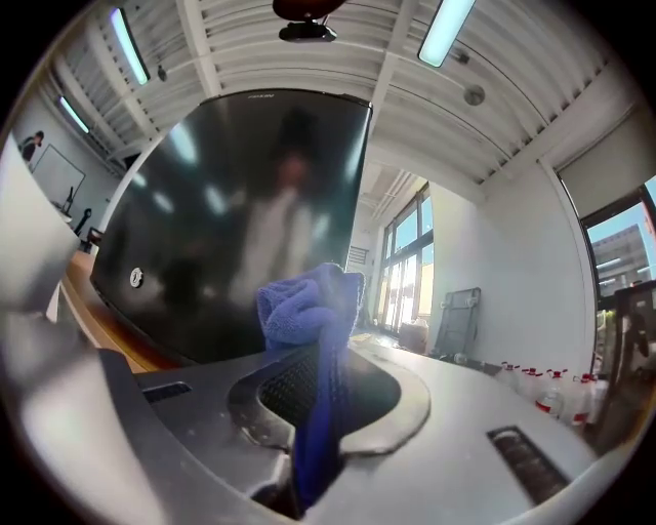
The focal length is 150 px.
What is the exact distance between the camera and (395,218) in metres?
5.79

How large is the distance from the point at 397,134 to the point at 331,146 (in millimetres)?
2142

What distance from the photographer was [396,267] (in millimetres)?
5227

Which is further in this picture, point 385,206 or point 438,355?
point 385,206

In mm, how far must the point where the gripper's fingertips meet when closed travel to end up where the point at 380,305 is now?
5804

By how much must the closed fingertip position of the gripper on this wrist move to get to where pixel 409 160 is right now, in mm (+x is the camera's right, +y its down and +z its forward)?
(950, -1335, 1493)

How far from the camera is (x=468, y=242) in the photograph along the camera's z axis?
194.8 cm

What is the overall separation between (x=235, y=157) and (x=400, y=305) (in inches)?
192.00

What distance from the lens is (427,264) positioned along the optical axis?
11.443 ft

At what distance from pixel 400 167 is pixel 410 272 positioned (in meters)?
3.26

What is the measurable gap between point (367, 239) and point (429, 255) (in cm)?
319.8

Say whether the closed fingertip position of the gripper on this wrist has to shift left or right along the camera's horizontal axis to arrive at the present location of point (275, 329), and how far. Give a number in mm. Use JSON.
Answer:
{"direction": "left", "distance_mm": 31}

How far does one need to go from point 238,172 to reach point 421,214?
4918 millimetres

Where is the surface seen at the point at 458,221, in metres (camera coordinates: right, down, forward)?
(2.203, -0.738, 2.243)

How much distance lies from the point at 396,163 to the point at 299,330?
2209mm

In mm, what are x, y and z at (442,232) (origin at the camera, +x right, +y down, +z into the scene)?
(2146, -624, 2661)

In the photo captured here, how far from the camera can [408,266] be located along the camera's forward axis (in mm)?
4476

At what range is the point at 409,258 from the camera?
4.51 meters

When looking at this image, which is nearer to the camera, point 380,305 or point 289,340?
point 289,340

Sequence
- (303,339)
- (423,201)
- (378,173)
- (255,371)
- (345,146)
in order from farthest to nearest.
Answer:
1. (378,173)
2. (423,201)
3. (345,146)
4. (303,339)
5. (255,371)

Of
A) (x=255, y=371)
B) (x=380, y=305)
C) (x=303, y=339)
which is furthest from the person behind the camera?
(x=380, y=305)

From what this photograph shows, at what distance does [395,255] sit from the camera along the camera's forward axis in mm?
5313

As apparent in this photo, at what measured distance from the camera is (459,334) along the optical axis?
164.0 centimetres

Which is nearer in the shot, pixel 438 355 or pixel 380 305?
pixel 438 355

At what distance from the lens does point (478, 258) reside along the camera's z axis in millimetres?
1716

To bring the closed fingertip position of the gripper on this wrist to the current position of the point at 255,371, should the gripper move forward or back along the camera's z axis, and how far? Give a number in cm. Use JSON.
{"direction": "back", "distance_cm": 4.6}

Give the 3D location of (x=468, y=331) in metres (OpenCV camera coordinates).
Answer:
(1.739, 0.870, 1.516)
